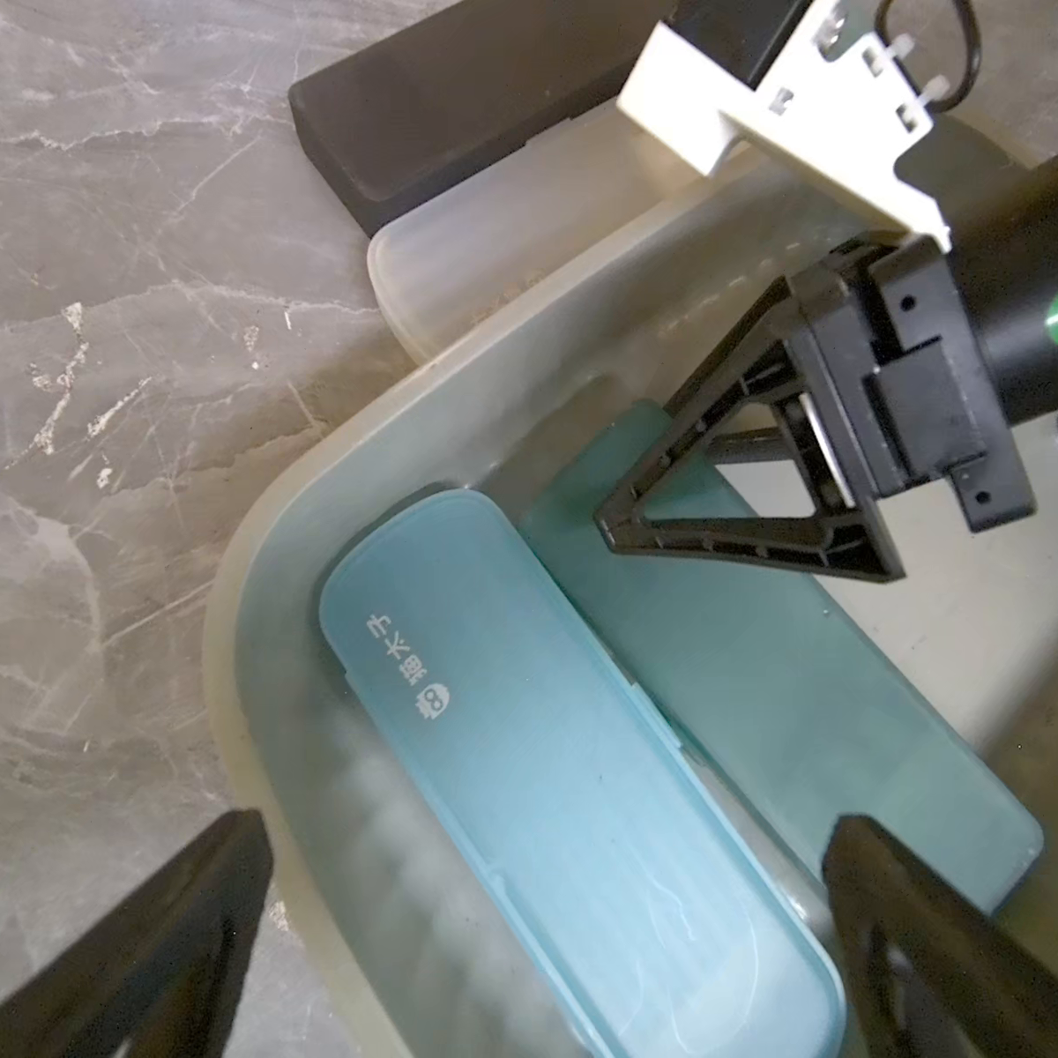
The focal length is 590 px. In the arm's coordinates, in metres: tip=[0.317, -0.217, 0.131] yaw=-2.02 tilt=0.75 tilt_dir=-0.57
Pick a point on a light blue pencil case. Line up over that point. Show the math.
Light blue pencil case: pixel (675, 953)
Going straight down, the gripper lands at: (499, 771)
Offset right in the image ≈ 0.056 m
Offset up in the image ≈ -0.051 m
Image right, in the arm's axes = (cos(yaw), sin(yaw)) = (cos(-2.02), sin(-2.02)) = (-0.434, -0.901)
Image up, in the arm's axes = (-sin(yaw), cos(yaw)) = (0.901, -0.434)
Move = offset right * image right + offset up * image up = 0.056 * (-0.434, -0.901) + (-0.051) * (0.901, -0.434) = (-0.070, -0.028) m
Goal = tip + move = (0.317, -0.217) + (-0.070, -0.028) = (0.247, -0.245) m
Length of the move = sqrt((-0.070)^2 + (-0.028)^2) = 0.075 m
Already lined up (within 0.02 m)? 0.075 >= 0.02, so no
